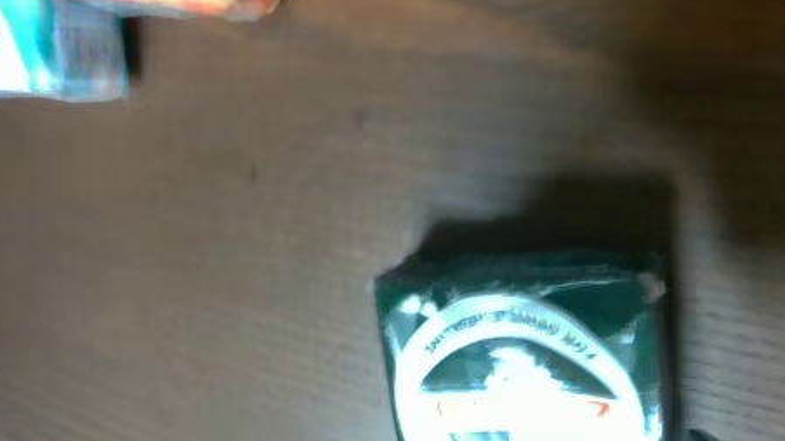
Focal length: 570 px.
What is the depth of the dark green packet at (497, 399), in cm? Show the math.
Actual span: about 5.9 cm
Edge pixels: (393, 402), (661, 396)
Apparent span = sqrt((661 - 393)^2 + (402 - 396)^2) = 268 px
Distance from the camera = focal length * actual span / apparent span = 570 * 5.9 / 268 = 12.5 cm
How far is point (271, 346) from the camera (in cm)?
17.2
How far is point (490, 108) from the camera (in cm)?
13.1
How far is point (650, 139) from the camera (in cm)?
12.2
